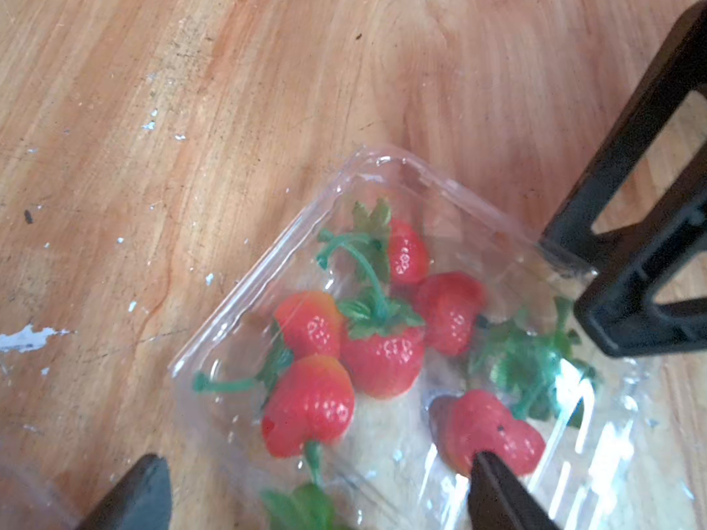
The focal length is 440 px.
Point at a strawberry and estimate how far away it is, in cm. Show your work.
Pixel: (503, 438)
Edges: (448, 412), (526, 474)
Size in pixels = √((526 - 448)² + (474 - 412)²) = 100 px
True size ≈ 2.9 cm
Depth = focal length × true size / size in pixels = 440 × 2.9 / 100 = 12.8 cm
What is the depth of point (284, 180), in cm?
18.1
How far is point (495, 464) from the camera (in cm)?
8.4
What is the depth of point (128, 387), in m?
0.142
